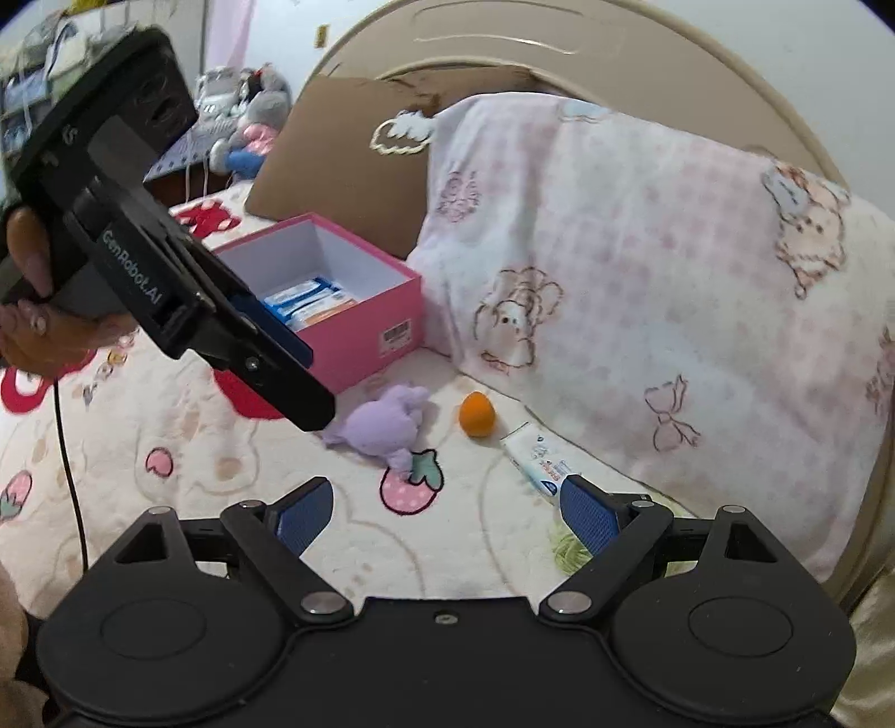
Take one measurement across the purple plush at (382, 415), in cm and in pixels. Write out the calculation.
True size ≈ 8.4 cm
Opposite edges: (365, 456), (397, 384)
Apparent size = √((397 - 365)² + (456 - 384)²) = 79 px
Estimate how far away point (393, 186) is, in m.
0.61
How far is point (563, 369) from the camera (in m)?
0.42
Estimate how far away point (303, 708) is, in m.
0.04
